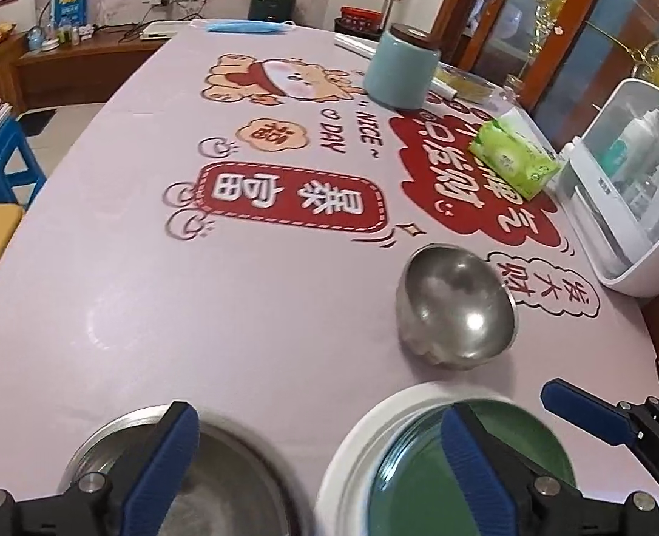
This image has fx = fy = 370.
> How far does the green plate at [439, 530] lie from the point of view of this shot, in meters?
Estimated at 0.197 m.
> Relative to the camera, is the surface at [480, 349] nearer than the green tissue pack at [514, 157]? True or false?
True.
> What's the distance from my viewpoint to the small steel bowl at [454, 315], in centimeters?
31.1 cm.
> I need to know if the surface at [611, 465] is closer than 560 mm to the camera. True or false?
True.
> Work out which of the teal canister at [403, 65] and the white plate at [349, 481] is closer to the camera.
Closer: the white plate
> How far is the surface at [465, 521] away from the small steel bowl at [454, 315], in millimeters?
I get 171 mm.
